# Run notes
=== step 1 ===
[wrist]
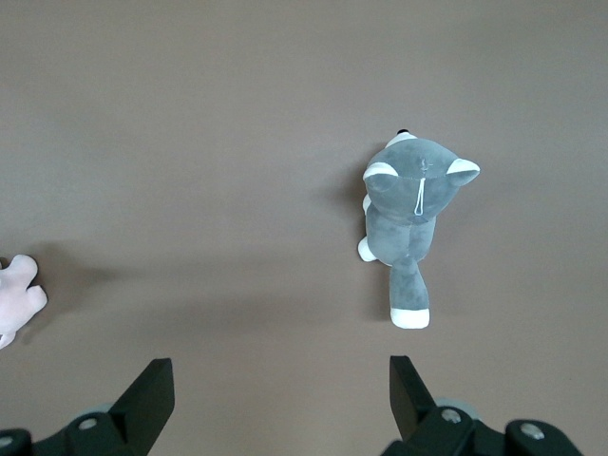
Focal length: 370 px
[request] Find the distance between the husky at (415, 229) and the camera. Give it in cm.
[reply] 49.7
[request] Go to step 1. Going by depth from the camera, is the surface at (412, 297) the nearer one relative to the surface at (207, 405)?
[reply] Yes.
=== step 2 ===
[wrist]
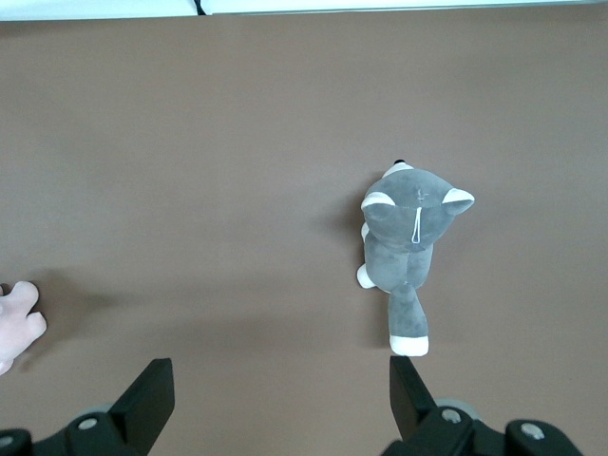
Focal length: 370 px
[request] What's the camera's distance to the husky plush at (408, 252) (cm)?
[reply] 49.7
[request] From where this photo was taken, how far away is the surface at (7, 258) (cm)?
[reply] 60.0
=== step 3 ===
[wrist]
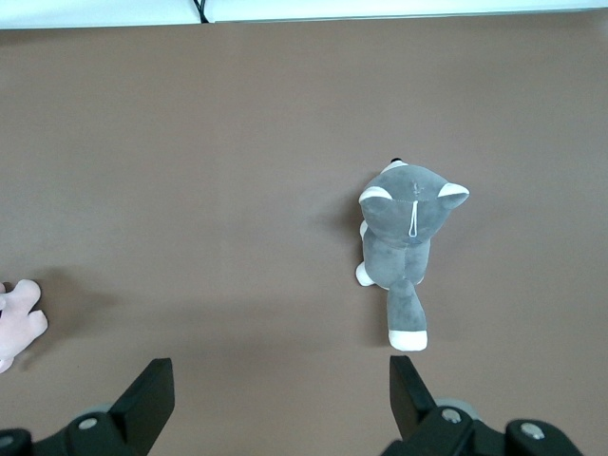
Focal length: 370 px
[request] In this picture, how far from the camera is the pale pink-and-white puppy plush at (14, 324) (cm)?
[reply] 54.9
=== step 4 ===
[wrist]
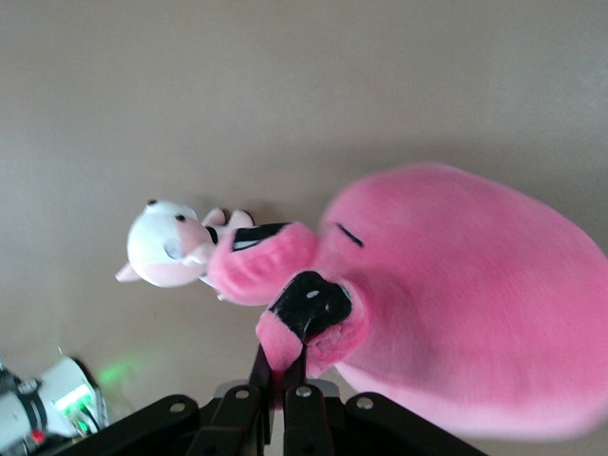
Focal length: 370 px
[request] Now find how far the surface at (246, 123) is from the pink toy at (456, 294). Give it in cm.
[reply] 41.5
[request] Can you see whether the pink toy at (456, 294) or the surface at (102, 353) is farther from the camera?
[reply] surface at (102, 353)
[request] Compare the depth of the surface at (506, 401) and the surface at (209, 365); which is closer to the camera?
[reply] surface at (506, 401)
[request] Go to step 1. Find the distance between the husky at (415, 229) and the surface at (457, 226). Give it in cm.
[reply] 14.7
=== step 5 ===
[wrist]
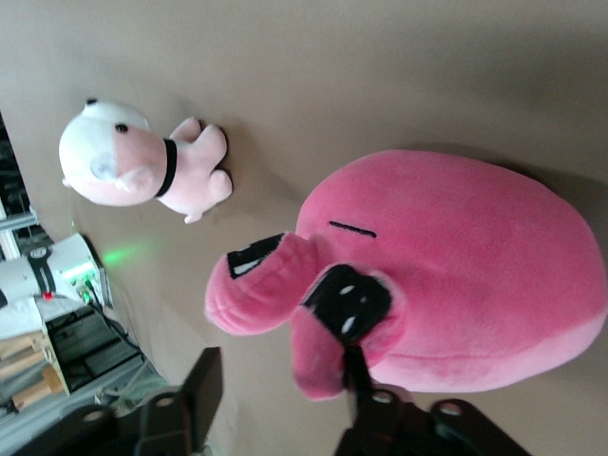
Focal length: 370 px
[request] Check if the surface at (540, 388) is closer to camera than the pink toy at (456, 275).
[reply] No.
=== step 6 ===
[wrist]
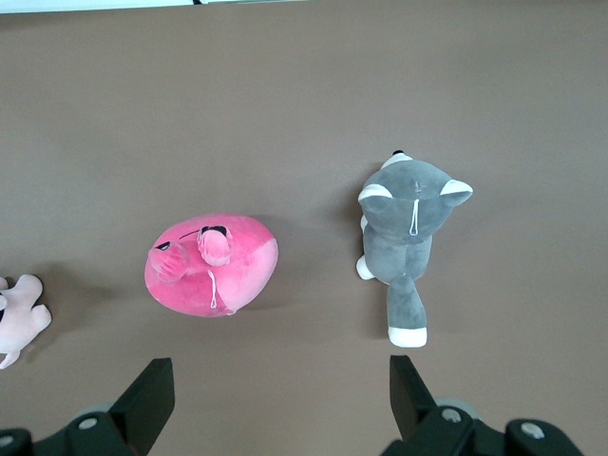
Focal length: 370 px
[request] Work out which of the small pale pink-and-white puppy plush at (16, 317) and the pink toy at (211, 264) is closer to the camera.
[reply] pink toy
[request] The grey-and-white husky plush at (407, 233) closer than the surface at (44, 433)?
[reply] Yes.
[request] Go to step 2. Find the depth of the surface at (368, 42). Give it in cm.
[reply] 61.0
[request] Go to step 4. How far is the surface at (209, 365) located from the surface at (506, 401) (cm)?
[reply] 62.7
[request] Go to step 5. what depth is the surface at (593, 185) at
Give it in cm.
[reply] 22.2
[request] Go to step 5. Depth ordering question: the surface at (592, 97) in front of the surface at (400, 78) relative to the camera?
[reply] Yes.
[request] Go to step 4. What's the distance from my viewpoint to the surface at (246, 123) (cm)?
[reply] 52.2
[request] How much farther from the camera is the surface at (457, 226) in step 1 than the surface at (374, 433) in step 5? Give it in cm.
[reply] 51.0
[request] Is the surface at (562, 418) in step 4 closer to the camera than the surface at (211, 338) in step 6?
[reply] Yes.
